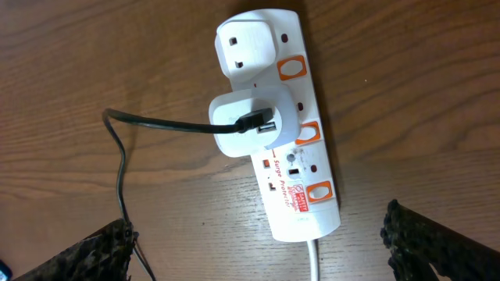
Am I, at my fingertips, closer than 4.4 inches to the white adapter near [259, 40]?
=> nope
